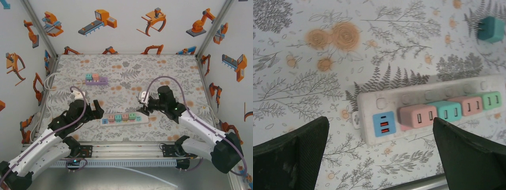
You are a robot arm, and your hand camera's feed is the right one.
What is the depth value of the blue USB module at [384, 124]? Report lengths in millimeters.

254 millimeters

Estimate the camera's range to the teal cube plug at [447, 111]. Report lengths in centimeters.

23.5 centimeters

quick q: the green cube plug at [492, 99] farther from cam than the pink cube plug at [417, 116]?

yes

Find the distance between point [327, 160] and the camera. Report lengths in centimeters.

25.4 centimeters

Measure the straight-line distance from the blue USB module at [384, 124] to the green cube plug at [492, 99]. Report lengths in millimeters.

175 millimeters

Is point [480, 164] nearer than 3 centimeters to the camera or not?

no

